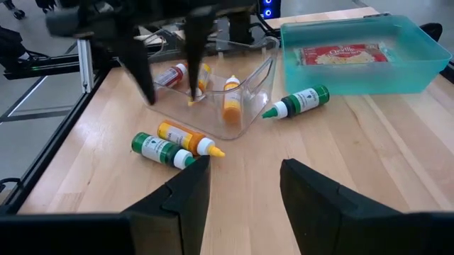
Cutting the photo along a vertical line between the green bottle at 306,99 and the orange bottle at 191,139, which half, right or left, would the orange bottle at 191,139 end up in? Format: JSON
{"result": "left"}
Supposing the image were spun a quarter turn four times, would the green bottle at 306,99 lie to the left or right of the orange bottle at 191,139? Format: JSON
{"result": "right"}
